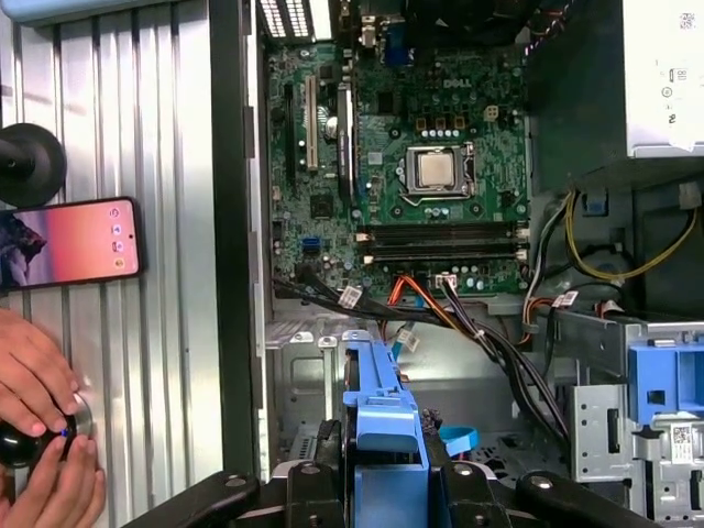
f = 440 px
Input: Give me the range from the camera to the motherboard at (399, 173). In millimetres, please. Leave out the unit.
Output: 410
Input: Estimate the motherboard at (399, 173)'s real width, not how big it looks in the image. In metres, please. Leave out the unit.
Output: 0.243
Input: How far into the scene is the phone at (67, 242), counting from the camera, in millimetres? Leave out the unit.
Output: 421
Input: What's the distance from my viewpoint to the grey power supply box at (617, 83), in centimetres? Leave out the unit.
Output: 27.9
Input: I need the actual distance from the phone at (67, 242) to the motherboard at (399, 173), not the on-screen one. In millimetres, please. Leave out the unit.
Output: 329
